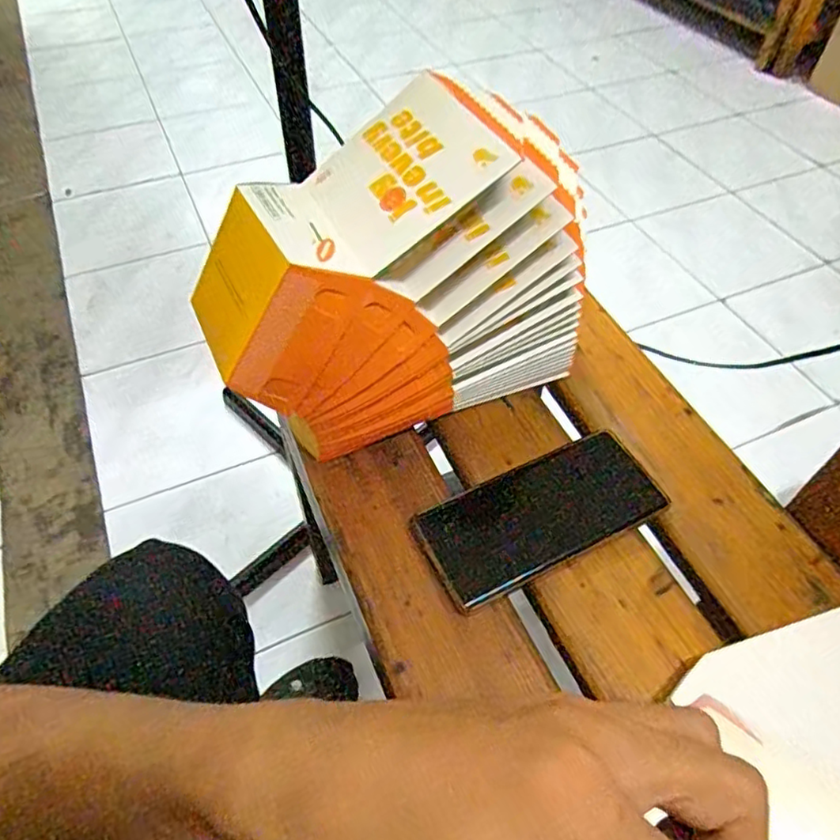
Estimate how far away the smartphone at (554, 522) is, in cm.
42.1
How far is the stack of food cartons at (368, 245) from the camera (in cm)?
42.4
